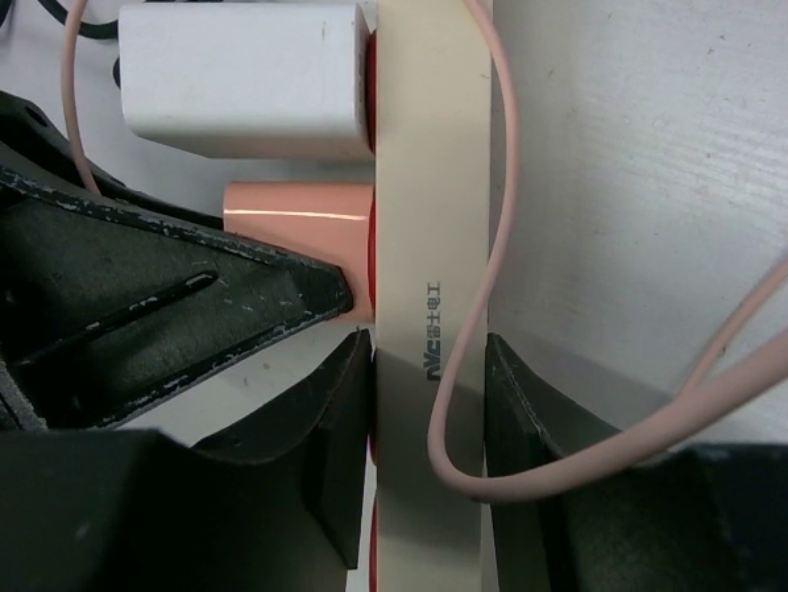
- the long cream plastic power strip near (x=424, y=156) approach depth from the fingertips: 0.9 inches
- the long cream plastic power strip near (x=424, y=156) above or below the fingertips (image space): above
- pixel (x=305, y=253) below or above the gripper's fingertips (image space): above
